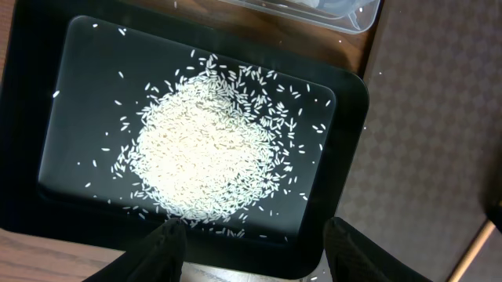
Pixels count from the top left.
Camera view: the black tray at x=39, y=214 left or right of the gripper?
left
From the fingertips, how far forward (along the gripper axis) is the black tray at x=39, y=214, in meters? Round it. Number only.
0.09
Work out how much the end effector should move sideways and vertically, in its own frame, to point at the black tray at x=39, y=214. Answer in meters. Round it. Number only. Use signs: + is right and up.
[-0.18, -0.08]
